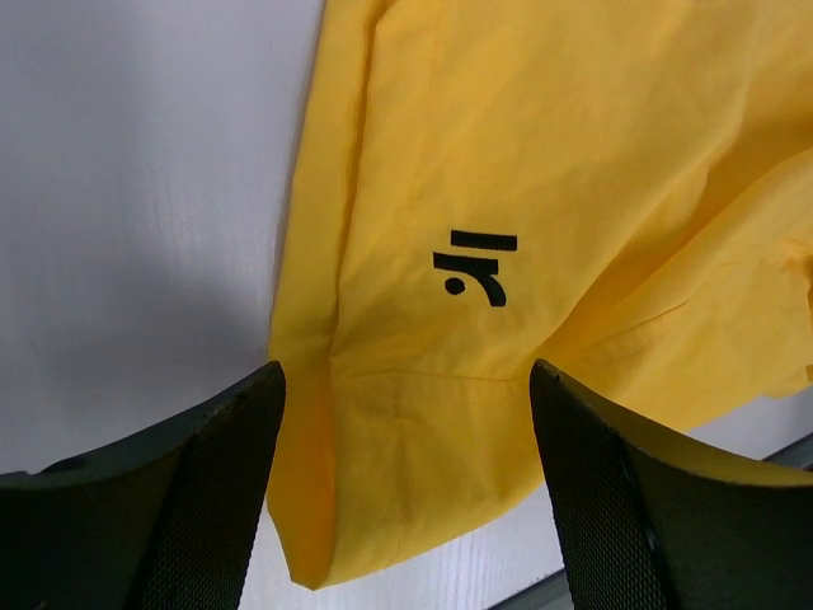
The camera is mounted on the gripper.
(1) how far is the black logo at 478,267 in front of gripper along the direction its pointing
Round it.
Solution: 2 inches.
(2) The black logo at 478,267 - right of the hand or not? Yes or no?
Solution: Yes.
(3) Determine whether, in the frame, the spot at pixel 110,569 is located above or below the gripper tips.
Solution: Below.
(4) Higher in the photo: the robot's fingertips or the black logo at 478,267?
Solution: The black logo at 478,267.
